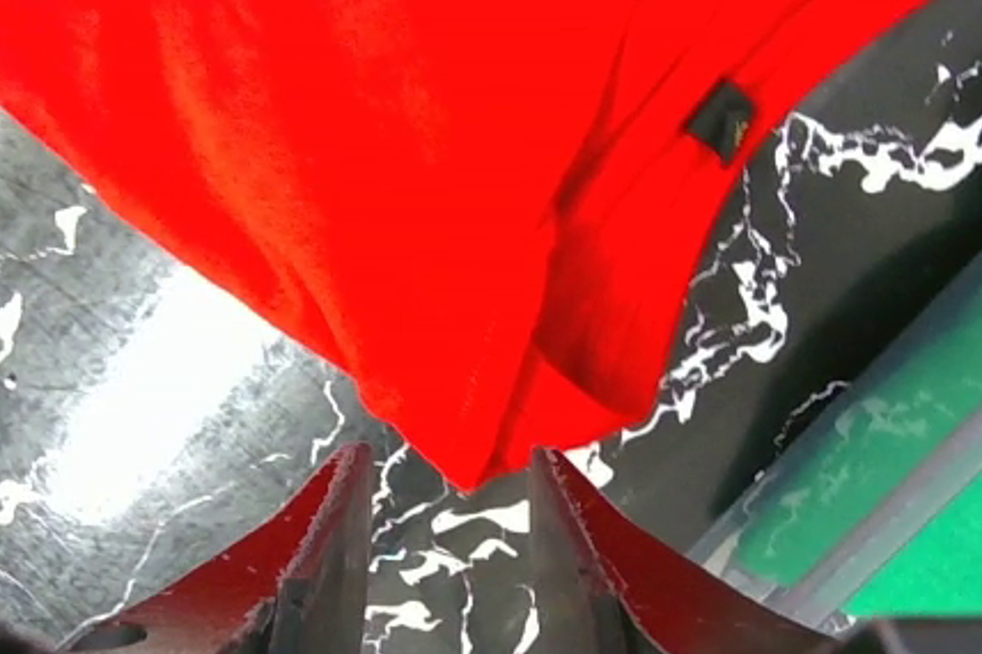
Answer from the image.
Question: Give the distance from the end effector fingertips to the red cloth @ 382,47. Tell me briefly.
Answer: Around 12.4 cm to the red cloth @ 382,47.

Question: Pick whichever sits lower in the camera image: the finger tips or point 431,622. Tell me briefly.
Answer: In the camera image, point 431,622 appears lower than the finger tips.

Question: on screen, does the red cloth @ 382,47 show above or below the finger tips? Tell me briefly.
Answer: The red cloth @ 382,47 appears above the finger tips in the shot.

